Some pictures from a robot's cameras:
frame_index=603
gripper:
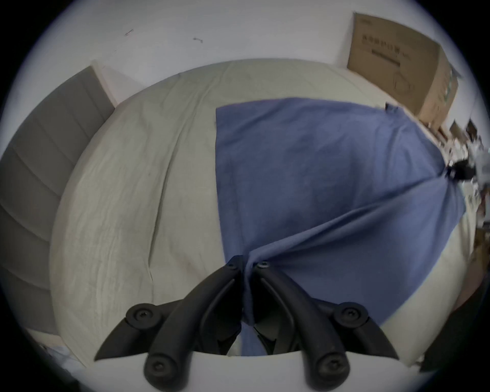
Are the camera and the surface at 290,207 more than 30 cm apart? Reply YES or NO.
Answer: NO.
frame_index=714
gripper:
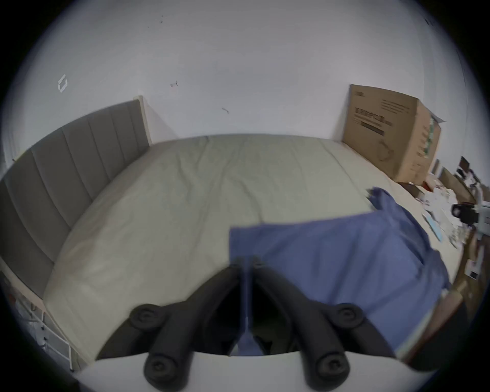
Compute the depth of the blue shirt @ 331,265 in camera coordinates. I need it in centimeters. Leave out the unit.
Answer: 22
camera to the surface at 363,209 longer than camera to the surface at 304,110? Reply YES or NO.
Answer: NO.
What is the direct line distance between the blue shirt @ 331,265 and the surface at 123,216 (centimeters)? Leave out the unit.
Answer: 54
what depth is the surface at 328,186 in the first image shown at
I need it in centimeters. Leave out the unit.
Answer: 14
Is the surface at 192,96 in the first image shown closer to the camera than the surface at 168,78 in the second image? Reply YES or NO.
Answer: YES.
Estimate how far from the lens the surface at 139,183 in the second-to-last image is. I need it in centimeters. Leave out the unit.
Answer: 17
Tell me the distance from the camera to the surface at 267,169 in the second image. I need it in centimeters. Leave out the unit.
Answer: 52
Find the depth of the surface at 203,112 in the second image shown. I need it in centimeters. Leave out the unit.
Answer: 83
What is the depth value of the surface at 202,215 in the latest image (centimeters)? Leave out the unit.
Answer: 34
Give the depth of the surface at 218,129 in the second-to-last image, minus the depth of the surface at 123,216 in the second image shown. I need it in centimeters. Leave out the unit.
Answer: -12
